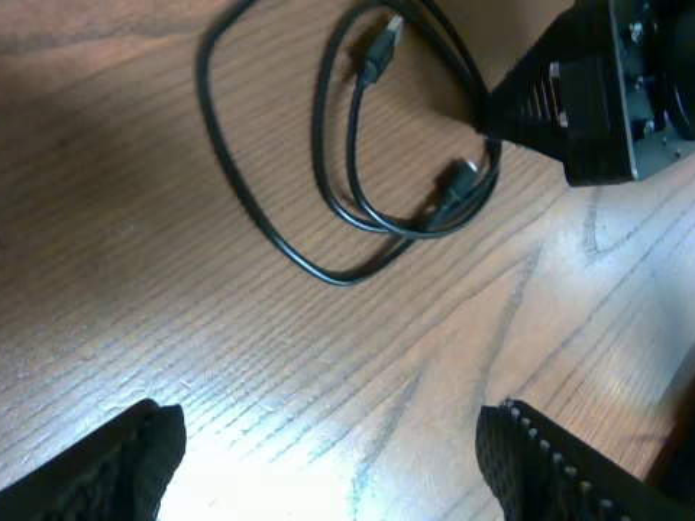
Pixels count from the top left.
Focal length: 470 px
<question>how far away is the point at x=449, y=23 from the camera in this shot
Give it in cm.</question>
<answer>24.9</answer>
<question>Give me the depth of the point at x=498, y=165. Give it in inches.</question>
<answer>10.3</answer>
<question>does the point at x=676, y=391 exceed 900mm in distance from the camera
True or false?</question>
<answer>false</answer>
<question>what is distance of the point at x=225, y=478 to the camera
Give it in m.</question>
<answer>0.179</answer>
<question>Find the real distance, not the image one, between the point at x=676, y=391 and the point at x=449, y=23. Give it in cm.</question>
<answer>31.8</answer>
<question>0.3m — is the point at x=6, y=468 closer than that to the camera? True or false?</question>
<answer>true</answer>
